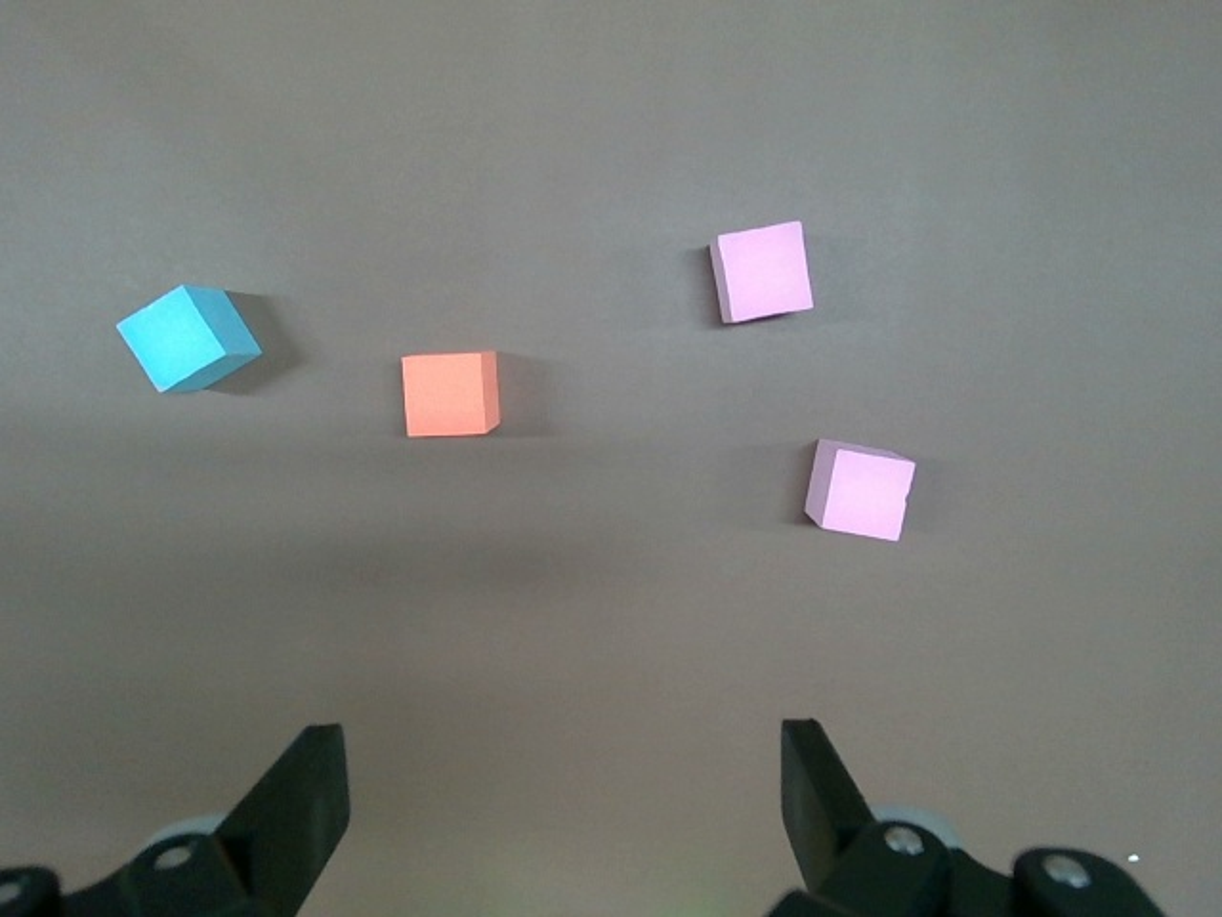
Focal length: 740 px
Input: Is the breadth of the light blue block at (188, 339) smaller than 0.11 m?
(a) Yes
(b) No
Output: a
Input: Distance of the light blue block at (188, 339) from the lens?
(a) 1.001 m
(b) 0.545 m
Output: b
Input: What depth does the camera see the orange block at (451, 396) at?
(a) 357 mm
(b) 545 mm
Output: b
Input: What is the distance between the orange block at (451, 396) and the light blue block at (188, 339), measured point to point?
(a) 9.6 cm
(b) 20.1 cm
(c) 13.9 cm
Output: b
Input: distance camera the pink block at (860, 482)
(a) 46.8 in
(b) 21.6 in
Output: b
